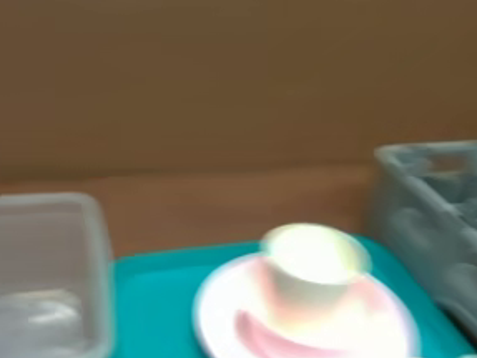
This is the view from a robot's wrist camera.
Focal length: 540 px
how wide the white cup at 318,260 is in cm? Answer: 7.7
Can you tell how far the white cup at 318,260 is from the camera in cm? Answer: 41.8
